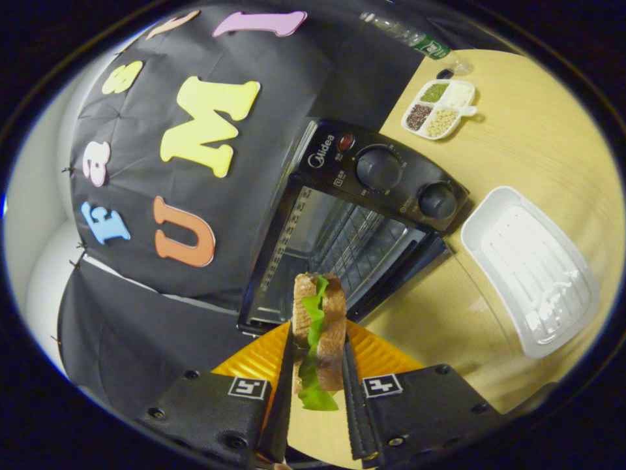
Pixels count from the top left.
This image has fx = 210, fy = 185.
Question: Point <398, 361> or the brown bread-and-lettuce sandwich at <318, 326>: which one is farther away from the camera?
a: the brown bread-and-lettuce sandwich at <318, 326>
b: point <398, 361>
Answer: a

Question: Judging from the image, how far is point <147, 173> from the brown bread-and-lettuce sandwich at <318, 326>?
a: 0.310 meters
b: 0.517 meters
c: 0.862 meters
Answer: c

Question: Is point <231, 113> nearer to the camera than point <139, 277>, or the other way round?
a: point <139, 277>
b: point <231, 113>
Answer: b

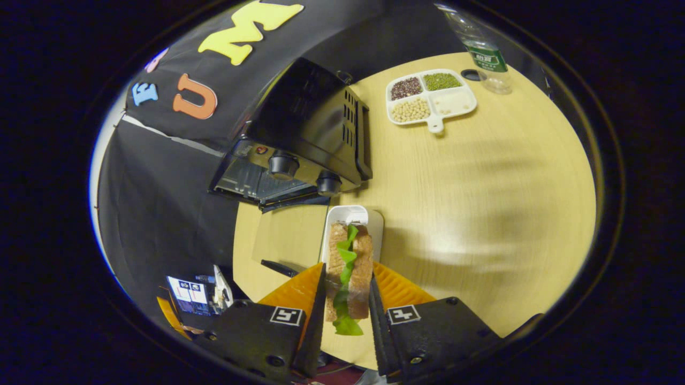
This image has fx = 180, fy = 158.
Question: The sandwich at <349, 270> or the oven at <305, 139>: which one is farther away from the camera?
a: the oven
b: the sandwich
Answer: a

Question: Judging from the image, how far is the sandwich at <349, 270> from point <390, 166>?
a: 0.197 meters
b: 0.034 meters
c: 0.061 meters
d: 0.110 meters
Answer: a

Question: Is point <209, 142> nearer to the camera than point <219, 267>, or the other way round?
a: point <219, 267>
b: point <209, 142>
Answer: b

